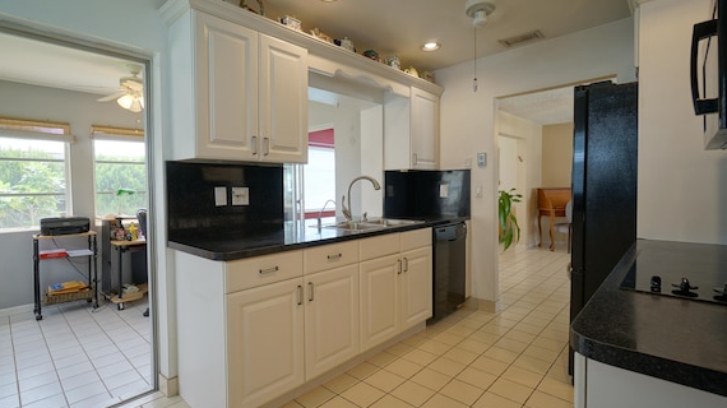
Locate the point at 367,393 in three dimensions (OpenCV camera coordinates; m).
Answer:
(0.02, 1.10, 2.09)

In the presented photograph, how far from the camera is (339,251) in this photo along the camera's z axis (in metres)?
2.18

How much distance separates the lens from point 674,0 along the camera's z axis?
173cm

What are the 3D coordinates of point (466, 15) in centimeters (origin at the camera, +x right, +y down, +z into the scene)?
(73, -134, 259)

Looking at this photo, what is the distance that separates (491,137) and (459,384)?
220 centimetres

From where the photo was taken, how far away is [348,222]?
9.94ft

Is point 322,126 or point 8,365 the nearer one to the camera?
point 8,365

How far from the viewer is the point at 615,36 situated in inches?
110

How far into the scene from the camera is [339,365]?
88.2 inches

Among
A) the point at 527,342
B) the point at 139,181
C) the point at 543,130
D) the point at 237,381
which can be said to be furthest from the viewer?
the point at 543,130

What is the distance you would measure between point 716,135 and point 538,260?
16.9 ft

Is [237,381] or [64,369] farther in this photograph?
[64,369]

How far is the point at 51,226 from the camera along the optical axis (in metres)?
3.44

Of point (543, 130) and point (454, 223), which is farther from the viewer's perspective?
point (543, 130)

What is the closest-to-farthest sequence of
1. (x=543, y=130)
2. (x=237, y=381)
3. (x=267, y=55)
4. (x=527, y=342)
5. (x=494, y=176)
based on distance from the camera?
1. (x=237, y=381)
2. (x=267, y=55)
3. (x=527, y=342)
4. (x=494, y=176)
5. (x=543, y=130)

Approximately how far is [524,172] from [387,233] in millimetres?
5234

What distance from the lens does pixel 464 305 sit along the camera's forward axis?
362 cm

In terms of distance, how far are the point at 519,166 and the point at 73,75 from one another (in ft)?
21.8

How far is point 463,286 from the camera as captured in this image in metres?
3.47

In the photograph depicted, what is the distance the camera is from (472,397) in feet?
6.75

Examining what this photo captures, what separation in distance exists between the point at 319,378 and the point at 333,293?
530 millimetres

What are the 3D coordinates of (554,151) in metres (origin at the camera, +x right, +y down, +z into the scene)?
(3.86, -1.07, 7.43)

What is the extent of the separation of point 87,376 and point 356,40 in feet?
10.3
